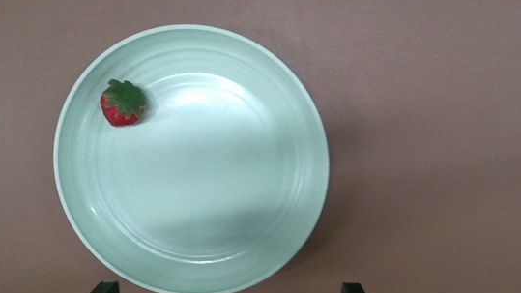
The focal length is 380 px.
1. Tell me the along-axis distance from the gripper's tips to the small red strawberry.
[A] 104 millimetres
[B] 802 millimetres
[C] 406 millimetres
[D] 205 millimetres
A
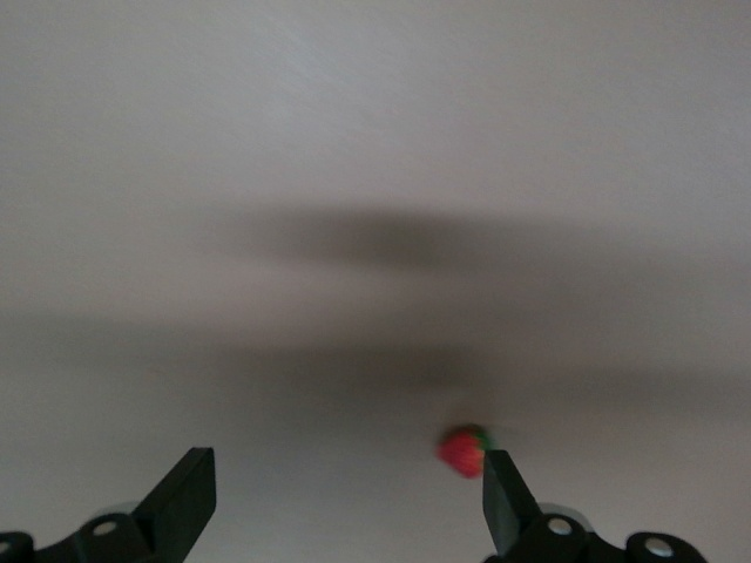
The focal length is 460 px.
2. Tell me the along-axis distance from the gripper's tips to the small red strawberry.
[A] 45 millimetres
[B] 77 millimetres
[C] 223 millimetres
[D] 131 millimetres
D
